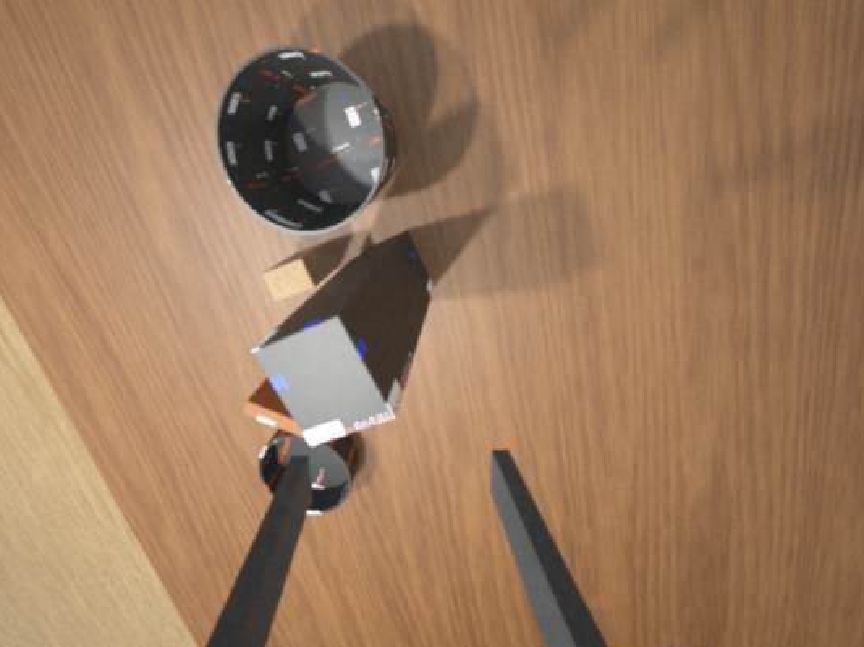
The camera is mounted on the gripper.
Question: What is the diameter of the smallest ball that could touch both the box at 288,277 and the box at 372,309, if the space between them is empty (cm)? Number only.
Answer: 2.3

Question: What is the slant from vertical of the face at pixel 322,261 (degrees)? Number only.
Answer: 0

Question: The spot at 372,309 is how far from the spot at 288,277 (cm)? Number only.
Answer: 14.0

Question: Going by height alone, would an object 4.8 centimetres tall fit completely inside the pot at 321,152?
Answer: yes

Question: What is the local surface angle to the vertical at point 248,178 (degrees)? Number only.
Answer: 4

